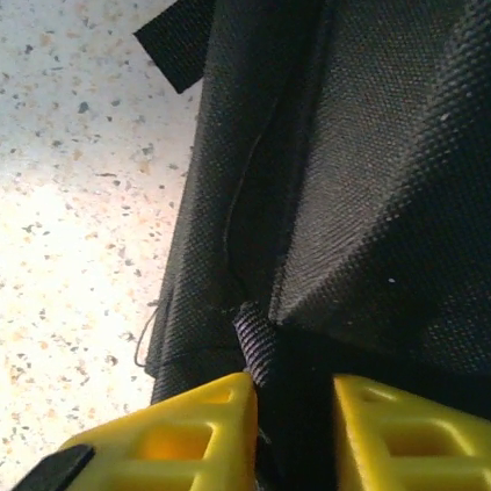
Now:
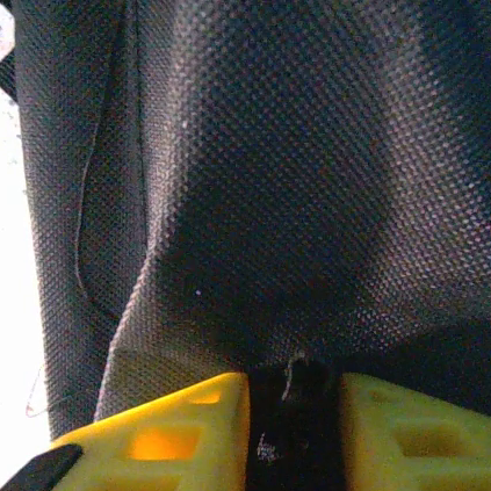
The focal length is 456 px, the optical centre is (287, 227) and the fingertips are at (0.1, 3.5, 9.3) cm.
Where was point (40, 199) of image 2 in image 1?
[208, 159]
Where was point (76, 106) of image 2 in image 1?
[262, 79]
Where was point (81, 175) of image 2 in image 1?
[252, 144]
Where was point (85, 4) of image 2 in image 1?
out of view
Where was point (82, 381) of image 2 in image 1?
[202, 341]
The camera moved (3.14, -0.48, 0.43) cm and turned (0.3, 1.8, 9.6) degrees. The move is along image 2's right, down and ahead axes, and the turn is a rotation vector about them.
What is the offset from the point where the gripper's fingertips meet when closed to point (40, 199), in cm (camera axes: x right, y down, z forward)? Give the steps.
In image 1: (208, 159)
Lens distortion: small
With the camera's turn undone = (208, 159) rotated by (-0.3, -1.8, -9.6) degrees = (183, 176)
Shift in x = 183 − 40 = 143 px
Pixels from centre = 183 − 287 = -104 px
Depth = (focal length × move right − pixels from centre × move ahead) ÷ shift = (456 × 3.14 − (-104) × 0.43) ÷ 143 = (1431.84 − (-44.72)) ÷ 143 = 1476.56 ÷ 143 = 10.3 cm
Right of the camera = (x − centre x) × depth ÷ focal length = (40 − 287) × 10.3 ÷ 456 = -5.6 cm
Down from the camera = (y − centre y) × depth ÷ focal length = (199 − 227) × 10.3 ÷ 456 = -0.6 cm
Offset = (right, down, depth) − fingertips = (-5.6, -0.6, 10.3) − (0.1, 3.5, 9.3) = (-5.7, -4.1, 1.0) cm
Would closing now pinch that exact spot? no
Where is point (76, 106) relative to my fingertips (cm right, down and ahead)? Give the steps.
In image 1: (262, 79)
Lens distortion: small
With the camera's turn undone = (262, 79) rotated by (-0.3, -1.8, -9.6) degrees = (224, 89)
Shift in x = 224 − 76 = 148 px
Pixels from centre = 224 − 287 = -63 px
Depth = (focal length × move right − pixels from centre × move ahead) ÷ shift = (456 × 3.14 − (-63) × 0.43) ÷ 148 = (1431.84 − (-27.09)) ÷ 148 = 1458.93 ÷ 148 = 9.9 cm
Right of the camera = (x − centre x) × depth ÷ focal length = (76 − 287) × 9.9 ÷ 456 = -4.6 cm
Down from the camera = (y − centre y) × depth ÷ focal length = (106 − 227) × 9.9 ÷ 456 = -2.6 cm
Offset = (right, down, depth) − fingertips = (-4.6, -2.6, 9.9) − (0.1, 3.5, 9.3) = (-4.7, -6.1, 0.6) cm
Would closing now pinch that exact spot? no
